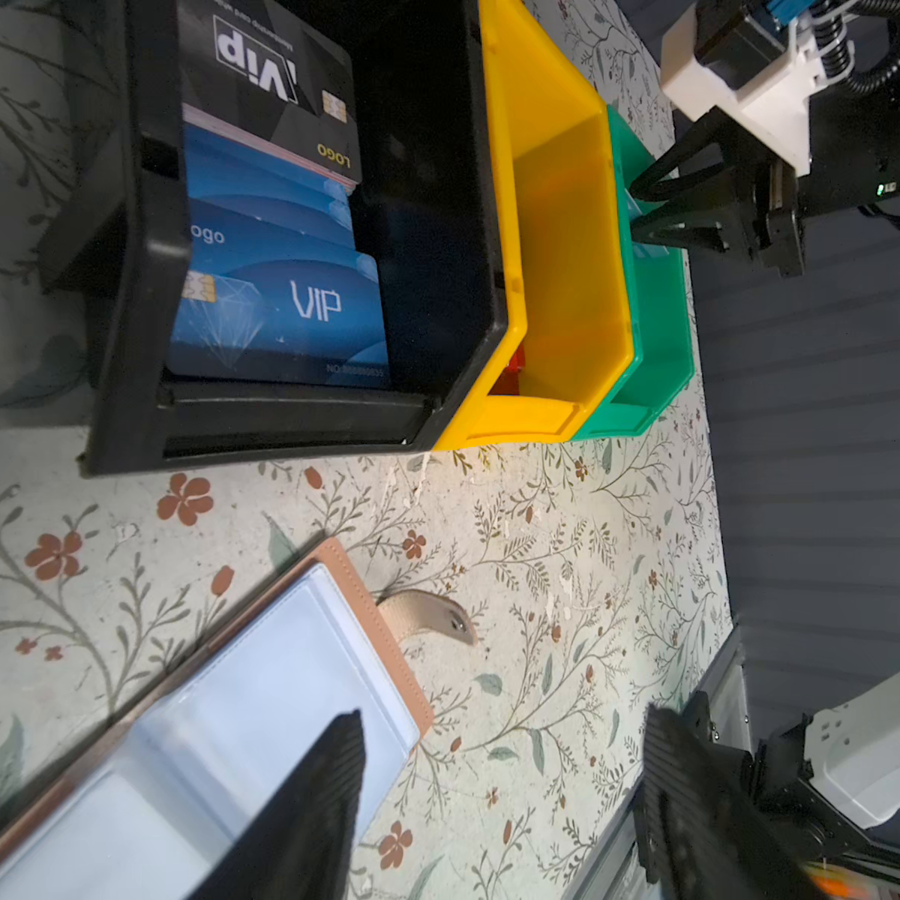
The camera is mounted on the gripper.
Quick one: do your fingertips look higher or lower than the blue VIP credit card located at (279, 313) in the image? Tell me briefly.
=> The fingertips are lower in the image.
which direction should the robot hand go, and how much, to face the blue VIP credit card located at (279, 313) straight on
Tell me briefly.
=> 77 millimeters left and 48 millimeters up.
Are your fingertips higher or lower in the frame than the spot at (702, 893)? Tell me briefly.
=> In the frame, the fingertips appear higher than the spot at (702, 893).
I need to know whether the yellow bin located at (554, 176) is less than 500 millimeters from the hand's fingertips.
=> Yes.
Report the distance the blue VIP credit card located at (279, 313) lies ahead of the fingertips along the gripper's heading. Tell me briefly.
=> 120 millimeters in the pointing direction.
